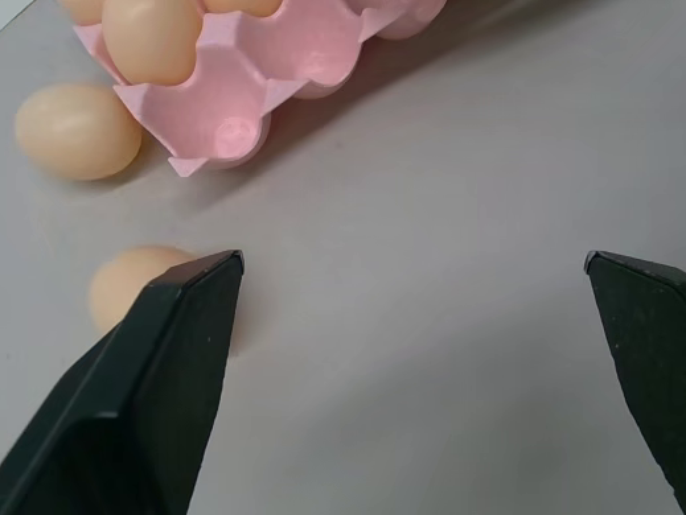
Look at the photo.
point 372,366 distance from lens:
6.5 inches
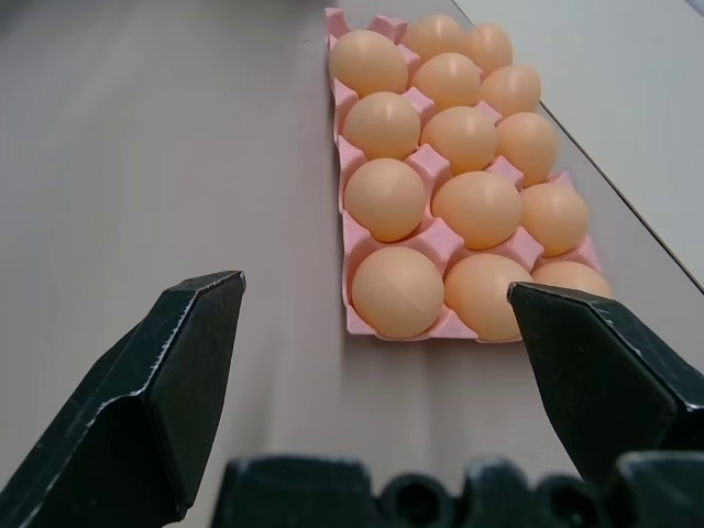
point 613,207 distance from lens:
11.4 inches
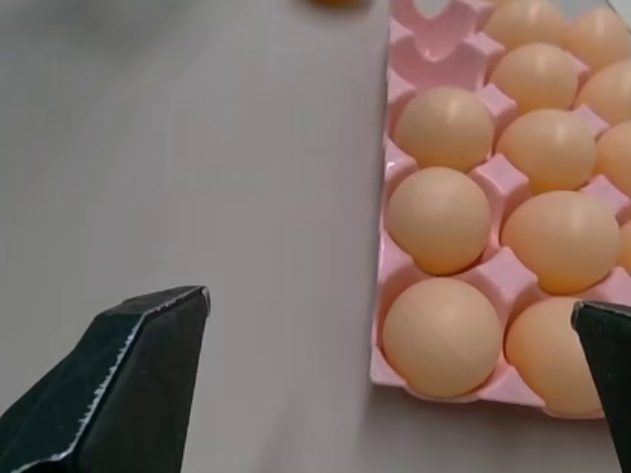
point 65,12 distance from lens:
12.5 inches
